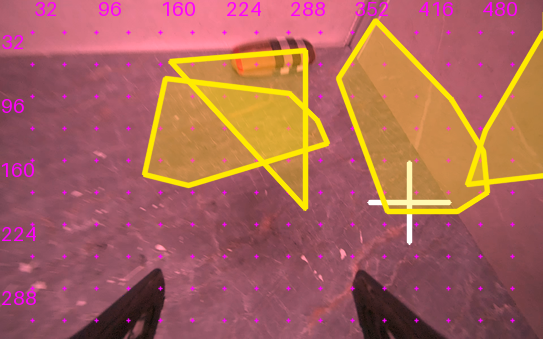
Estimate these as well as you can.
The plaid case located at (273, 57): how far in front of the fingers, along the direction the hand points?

323 mm

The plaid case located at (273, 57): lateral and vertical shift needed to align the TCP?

right 28 mm and up 104 mm

